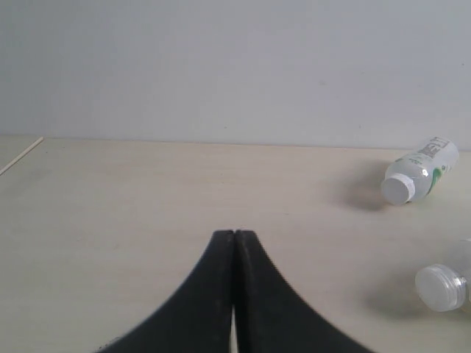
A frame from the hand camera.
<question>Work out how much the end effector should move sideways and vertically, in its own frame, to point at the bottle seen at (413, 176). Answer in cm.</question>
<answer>right by 24.2 centimetres, then down by 12.3 centimetres</answer>
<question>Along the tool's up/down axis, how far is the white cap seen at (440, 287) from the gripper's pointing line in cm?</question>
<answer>down by 15.0 centimetres</answer>
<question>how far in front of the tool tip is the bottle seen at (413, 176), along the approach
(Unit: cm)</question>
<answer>35.7 centimetres</answer>
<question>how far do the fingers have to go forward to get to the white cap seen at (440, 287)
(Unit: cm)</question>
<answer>16.6 centimetres</answer>
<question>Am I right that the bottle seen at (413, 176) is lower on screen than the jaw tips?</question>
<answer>no</answer>
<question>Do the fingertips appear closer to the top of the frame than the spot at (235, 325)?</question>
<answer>yes</answer>
